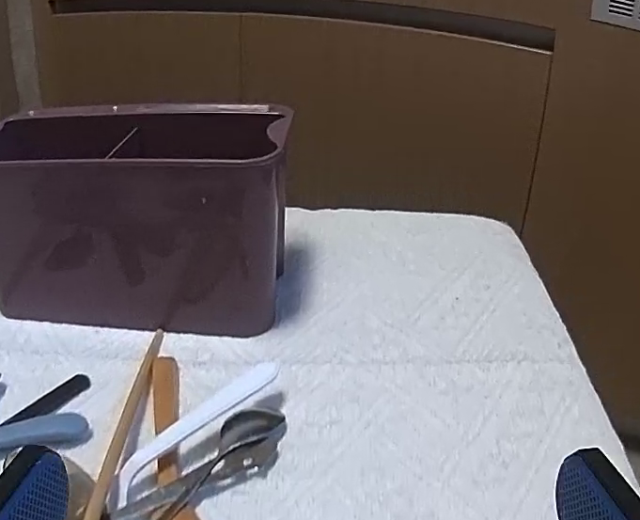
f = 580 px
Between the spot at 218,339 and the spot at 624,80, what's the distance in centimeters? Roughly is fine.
57cm
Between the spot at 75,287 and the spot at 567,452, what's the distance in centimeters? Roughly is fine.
27cm
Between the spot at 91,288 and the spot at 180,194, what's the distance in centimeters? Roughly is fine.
8cm
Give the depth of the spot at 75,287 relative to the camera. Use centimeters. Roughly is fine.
31cm
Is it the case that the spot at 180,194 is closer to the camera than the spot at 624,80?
Yes
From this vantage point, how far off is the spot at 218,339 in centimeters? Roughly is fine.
32cm
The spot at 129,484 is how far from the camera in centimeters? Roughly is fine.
22cm
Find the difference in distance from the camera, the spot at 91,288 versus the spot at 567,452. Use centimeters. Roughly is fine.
6cm
